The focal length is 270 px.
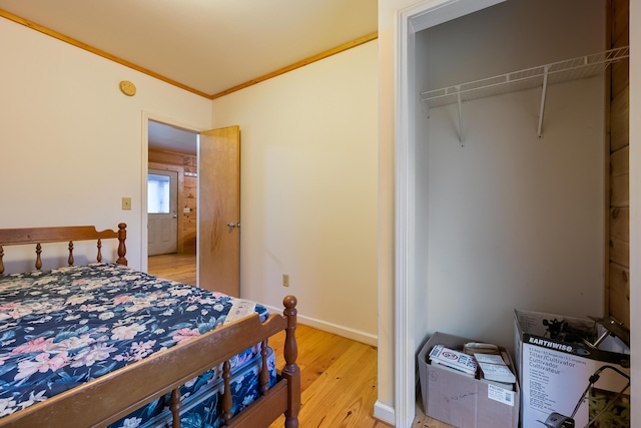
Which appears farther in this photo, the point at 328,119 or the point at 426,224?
the point at 328,119

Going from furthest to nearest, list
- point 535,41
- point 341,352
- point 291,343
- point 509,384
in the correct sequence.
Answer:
1. point 341,352
2. point 535,41
3. point 509,384
4. point 291,343

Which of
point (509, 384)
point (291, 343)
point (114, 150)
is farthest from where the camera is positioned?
point (114, 150)

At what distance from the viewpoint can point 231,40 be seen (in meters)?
2.11

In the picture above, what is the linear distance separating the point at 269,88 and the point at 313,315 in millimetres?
2169

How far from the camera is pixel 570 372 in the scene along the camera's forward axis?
110 cm

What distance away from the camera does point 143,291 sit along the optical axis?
1438 millimetres

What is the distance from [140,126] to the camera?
8.23 feet

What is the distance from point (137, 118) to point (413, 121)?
2.48m

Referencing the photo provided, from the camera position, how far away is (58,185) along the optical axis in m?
2.07

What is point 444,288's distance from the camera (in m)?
1.71

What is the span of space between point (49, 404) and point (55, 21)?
2.67 meters

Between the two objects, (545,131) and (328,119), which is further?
(328,119)

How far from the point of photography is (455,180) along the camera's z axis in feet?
5.47

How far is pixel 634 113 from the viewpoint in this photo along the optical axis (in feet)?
2.48

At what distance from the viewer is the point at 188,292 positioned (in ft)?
4.66

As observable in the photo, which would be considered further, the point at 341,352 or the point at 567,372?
the point at 341,352

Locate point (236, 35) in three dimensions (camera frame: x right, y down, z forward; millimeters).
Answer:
(-637, -1357, 2055)

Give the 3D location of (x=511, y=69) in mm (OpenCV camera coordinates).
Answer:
(1079, -816, 1526)

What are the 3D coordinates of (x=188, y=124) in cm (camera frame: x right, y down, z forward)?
(-141, -95, 289)

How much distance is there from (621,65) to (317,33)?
1738 millimetres

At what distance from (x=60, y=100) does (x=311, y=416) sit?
9.21 ft

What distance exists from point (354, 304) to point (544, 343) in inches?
49.1
